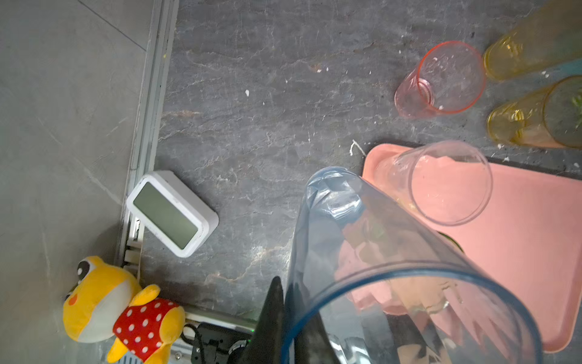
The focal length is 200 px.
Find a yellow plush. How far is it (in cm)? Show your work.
Position in the image: (108, 307)
Edges: (69, 293), (172, 342)
Size in the image = sqrt((172 - 69)**2 + (342 - 293)**2) = 114 px
Actual size ~ 17.3 cm
Distance from the camera = focal length * actual size / size in the image = 200 * 17.3 / 114 = 30.4 cm
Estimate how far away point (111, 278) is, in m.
0.328
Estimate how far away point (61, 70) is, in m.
0.283
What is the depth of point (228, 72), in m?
0.361
